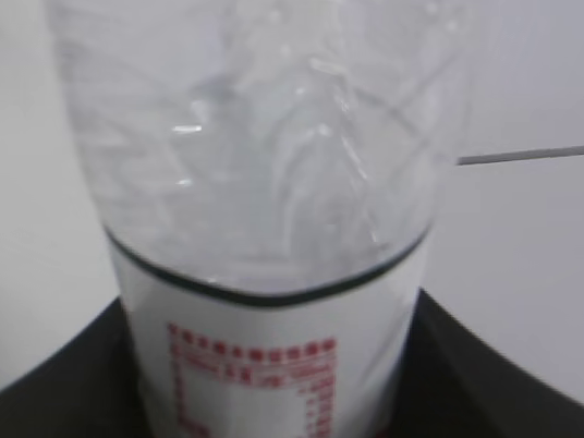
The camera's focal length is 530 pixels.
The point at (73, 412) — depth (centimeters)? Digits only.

6.8

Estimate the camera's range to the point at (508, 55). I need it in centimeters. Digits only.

35.9

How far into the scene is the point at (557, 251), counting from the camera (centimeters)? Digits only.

31.8

